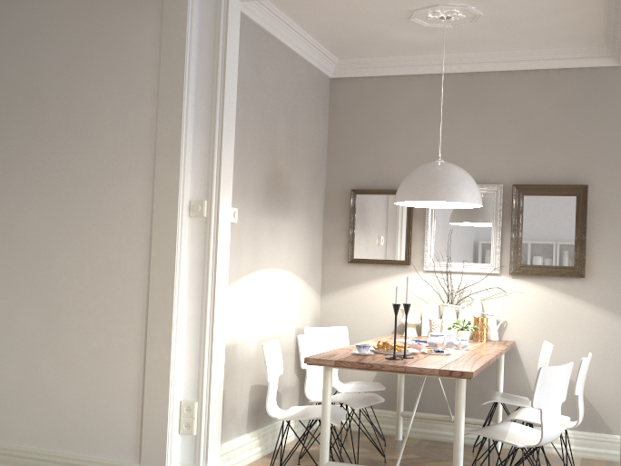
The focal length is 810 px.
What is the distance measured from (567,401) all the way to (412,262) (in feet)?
4.73

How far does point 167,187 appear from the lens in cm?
409

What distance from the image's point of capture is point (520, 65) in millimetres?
5732

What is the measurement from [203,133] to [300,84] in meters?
1.62

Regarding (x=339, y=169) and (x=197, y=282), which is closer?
(x=197, y=282)

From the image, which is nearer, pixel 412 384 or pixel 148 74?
pixel 148 74

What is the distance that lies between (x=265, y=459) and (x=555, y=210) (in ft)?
8.54

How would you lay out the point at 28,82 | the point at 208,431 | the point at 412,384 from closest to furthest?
1. the point at 208,431
2. the point at 28,82
3. the point at 412,384

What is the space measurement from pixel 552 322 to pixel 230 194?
262cm

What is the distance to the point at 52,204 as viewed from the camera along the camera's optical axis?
14.2 ft

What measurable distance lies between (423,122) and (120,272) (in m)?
2.76

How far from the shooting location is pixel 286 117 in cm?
541

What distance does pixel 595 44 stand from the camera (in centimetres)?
545

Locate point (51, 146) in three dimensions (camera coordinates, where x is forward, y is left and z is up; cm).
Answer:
(436, 141, 47)

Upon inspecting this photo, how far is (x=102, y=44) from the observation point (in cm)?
428

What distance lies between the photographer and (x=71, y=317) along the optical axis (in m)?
4.26

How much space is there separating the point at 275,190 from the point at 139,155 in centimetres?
128

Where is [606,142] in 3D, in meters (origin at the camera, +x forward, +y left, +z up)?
(5.54, -2.03, 0.62)

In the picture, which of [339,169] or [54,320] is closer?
[54,320]

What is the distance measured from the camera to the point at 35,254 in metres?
4.35

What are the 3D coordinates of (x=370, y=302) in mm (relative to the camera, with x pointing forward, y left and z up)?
(6038, -452, -525)

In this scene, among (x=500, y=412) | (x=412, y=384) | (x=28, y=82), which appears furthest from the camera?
(x=412, y=384)

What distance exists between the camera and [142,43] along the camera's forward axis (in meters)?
4.20
